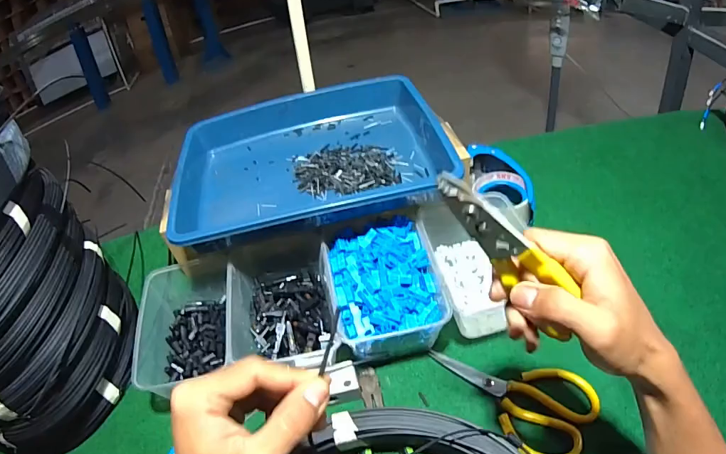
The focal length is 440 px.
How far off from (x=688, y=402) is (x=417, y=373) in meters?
0.290

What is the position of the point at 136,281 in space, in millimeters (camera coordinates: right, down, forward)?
(-347, 80, 604)

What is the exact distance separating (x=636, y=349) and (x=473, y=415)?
23.3 cm

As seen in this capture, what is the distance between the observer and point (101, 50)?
3421mm

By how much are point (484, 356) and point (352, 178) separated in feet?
0.873

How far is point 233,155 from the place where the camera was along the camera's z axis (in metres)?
0.639

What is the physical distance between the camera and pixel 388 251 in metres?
0.491

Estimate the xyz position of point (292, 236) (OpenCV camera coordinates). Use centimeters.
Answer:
(-8.5, 1.1, 52.9)

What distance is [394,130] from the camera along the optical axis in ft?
2.062

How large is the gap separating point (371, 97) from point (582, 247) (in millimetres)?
493

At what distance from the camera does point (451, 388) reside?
431 millimetres

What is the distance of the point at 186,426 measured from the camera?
20.2 centimetres

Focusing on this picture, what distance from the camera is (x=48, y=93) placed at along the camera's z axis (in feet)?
11.714

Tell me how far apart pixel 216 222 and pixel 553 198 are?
0.479m

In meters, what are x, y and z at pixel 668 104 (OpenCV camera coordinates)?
(0.658, -0.277, 0.759)

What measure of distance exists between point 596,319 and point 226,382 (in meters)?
0.200

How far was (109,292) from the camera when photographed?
1.565 ft

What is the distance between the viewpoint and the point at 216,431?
0.203m
